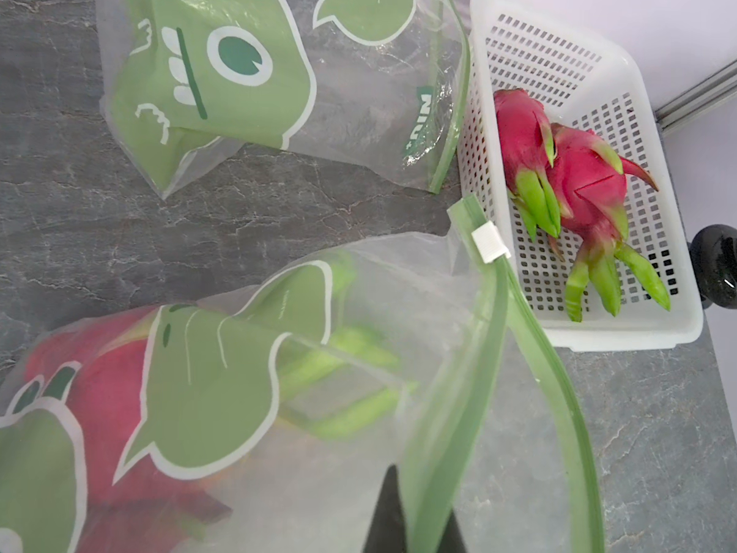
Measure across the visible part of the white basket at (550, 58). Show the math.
Actual size ≈ 35.6 cm
Edge pixels: (520, 4), (608, 350)
Size in pixels = sqrt((608 - 520)^2 + (350 - 4)^2) = 357 px
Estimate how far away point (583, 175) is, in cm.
44.6
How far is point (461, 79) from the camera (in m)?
0.41
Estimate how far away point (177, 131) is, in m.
0.27
